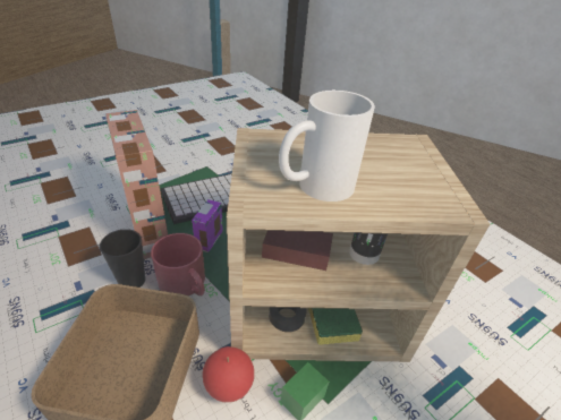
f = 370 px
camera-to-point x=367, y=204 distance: 42.1 centimetres
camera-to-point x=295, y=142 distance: 52.4 centimetres
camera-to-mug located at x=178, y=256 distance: 70.2 centimetres
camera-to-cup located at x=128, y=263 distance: 60.7 centimetres
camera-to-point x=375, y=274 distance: 52.2 centimetres
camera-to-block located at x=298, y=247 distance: 51.4 centimetres
